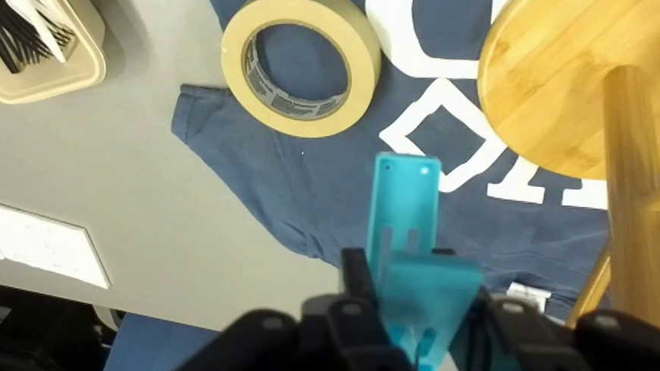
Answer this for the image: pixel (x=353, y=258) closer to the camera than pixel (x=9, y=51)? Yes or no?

yes

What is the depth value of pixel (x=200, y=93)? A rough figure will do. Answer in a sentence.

From where the picture was taken, pixel (x=200, y=93) is about 18 inches away.

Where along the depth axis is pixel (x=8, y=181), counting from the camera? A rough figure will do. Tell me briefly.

Pixel (x=8, y=181) is at a depth of 27 inches.

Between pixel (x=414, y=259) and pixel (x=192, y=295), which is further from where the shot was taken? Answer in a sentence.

Between pixel (x=192, y=295) and pixel (x=414, y=259), the object deeper in the scene is pixel (x=192, y=295).

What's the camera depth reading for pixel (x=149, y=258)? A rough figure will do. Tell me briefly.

The scene depth at pixel (x=149, y=258) is 28 inches.

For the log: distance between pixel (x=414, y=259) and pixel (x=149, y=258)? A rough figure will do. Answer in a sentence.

Measured in 3D, the distance from pixel (x=414, y=259) to pixel (x=149, y=258) is 24 inches.

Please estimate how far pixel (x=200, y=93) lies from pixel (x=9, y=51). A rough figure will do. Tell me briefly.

distance from pixel (x=200, y=93) to pixel (x=9, y=51) is roughly 7 inches

